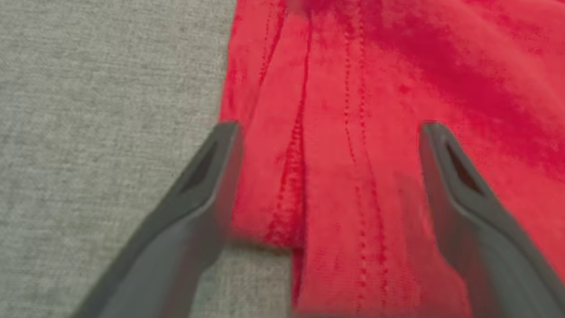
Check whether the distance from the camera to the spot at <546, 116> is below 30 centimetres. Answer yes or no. yes
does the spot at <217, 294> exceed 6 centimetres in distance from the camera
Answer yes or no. yes
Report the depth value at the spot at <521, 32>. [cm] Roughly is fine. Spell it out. fourteen centimetres
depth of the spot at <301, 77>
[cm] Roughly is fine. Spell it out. thirteen centimetres
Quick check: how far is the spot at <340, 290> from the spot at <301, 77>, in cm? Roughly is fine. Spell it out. six centimetres
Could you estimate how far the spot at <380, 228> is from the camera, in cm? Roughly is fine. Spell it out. ten centimetres
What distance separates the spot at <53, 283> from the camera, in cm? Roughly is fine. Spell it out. ten centimetres
